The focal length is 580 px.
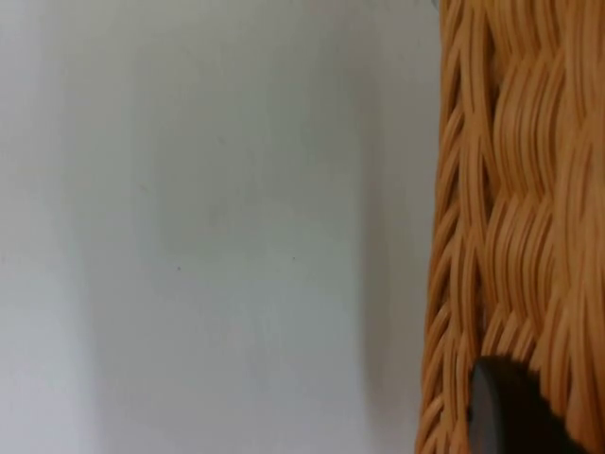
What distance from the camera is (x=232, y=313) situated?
223mm

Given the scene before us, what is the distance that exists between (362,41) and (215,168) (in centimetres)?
8.2

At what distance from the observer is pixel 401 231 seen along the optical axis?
0.845ft

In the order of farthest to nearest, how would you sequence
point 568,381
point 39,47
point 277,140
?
point 277,140 → point 39,47 → point 568,381

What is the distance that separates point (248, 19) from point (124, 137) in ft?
0.207

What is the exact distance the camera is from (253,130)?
8.63 inches

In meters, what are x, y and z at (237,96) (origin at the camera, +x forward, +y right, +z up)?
(0.215, -0.025, 0.052)

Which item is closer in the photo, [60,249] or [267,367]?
[60,249]

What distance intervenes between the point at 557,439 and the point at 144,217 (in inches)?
6.13

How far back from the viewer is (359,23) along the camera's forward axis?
0.236 metres

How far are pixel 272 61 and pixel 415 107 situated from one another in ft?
0.228

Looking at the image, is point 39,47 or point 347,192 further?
point 347,192

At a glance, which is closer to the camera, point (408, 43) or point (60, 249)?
point (60, 249)

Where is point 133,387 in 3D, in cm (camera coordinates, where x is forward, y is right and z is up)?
(20.9, -6.2, -5.4)

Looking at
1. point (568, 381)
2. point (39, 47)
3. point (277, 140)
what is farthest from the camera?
point (277, 140)

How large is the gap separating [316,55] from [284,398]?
0.139 m

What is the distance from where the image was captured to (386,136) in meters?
0.248

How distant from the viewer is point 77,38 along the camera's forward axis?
0.188 m

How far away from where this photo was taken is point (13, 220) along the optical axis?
0.606 ft

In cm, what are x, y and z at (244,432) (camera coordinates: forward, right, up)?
(23.2, -2.5, -7.8)

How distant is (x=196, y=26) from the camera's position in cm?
20.5

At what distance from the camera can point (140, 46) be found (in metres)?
0.197

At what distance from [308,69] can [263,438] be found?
0.148 metres
